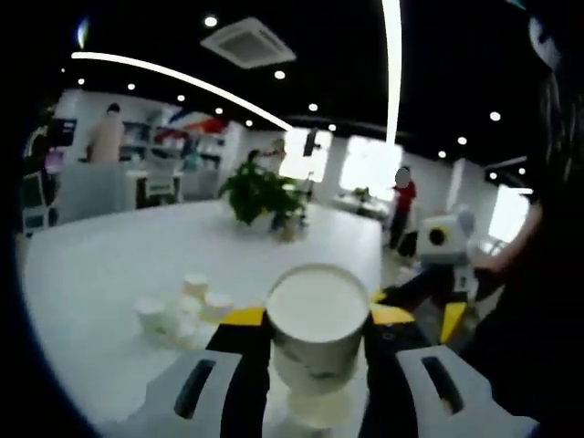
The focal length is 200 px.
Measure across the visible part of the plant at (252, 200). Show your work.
Actual span ≈ 26.7 cm
Opposite edges: (235, 214), (284, 177)
Apparent span = √((284 − 235)² + (214 − 177)²) = 61 px
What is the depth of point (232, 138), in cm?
541.4
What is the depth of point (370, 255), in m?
0.902
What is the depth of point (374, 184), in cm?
501.1
